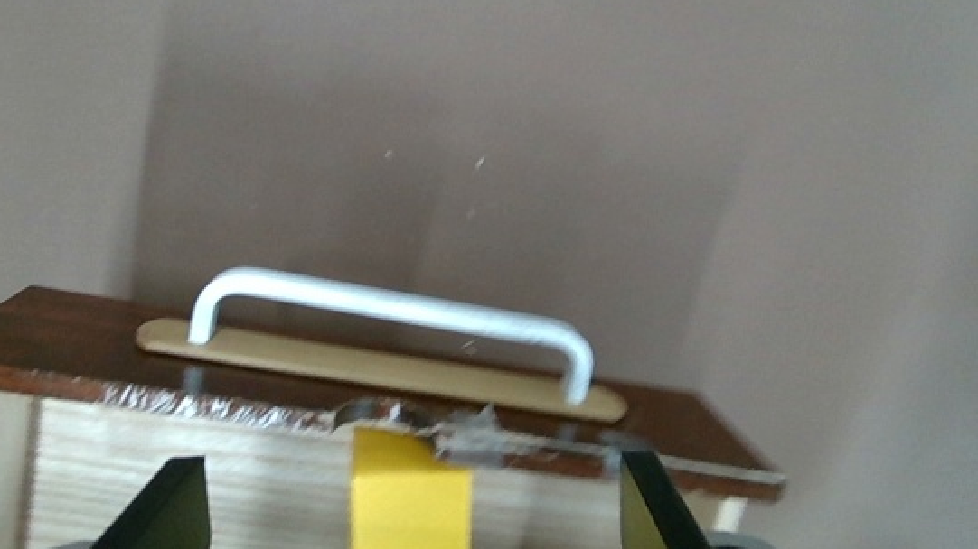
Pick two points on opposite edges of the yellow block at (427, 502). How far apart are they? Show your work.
Real span ≈ 4.7 cm
Opposite edges: (351, 502), (470, 502)
Span in pixels = 470 - 351 = 119 px
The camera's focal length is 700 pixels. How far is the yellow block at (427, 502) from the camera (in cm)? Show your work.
Depth = focal length × real span / span in pixels = 700 × 4.7 / 119 = 27.6 cm
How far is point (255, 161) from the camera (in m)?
0.405
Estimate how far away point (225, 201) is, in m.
0.409
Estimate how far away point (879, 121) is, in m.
0.440
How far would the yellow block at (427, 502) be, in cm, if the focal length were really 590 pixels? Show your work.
Depth = focal length × real span / span in pixels = 590 × 4.7 / 119 = 23.3 cm
